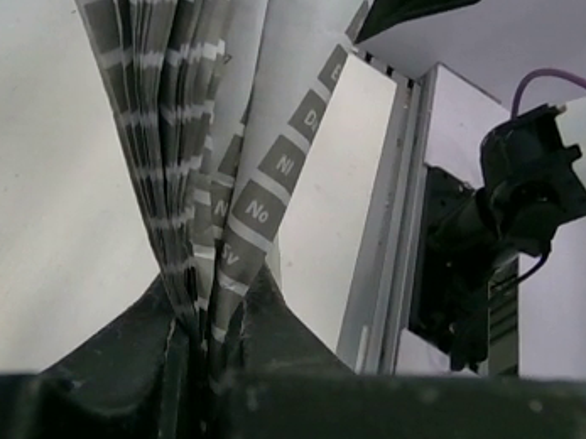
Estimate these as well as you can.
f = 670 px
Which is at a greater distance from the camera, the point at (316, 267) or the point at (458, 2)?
The more distant is the point at (316, 267).
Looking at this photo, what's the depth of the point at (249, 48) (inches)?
Close to 3.5 inches.
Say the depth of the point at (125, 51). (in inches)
3.1 inches.
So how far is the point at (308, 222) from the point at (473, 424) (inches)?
About 19.7 inches, straight-line.
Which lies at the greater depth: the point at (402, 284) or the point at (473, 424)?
The point at (402, 284) is the farther one.
